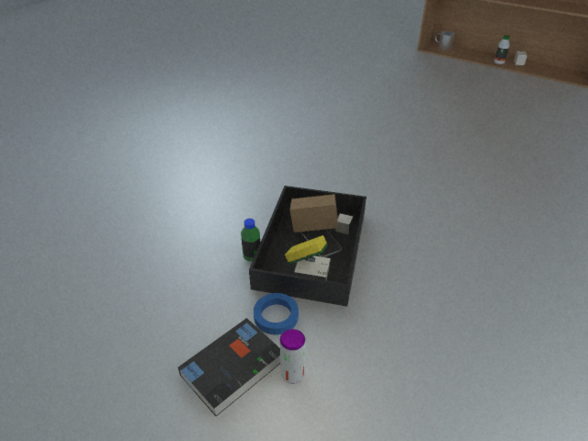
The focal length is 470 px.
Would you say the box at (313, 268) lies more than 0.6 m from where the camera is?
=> yep
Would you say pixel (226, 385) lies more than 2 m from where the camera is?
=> nope
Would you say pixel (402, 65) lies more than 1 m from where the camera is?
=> yep
